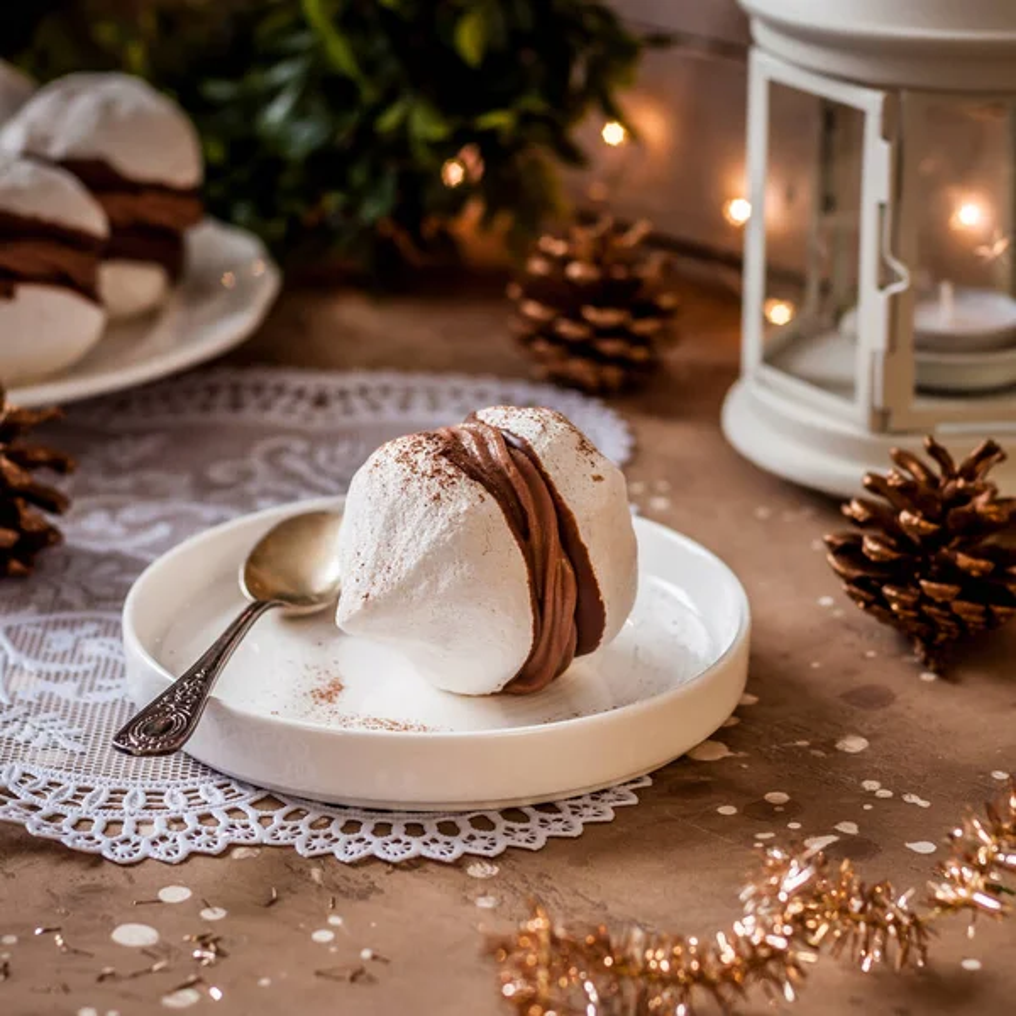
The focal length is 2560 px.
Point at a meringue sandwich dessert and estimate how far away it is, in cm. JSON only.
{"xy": [490, 549], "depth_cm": 58.2}
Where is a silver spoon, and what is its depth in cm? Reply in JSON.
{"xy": [266, 588], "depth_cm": 65.2}
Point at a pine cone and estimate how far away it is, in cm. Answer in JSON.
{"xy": [593, 307], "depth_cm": 85.6}
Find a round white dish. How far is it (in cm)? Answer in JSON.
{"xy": [419, 728], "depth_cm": 59.6}
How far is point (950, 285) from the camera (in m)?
0.787
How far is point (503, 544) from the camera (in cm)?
58.3
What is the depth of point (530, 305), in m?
0.857
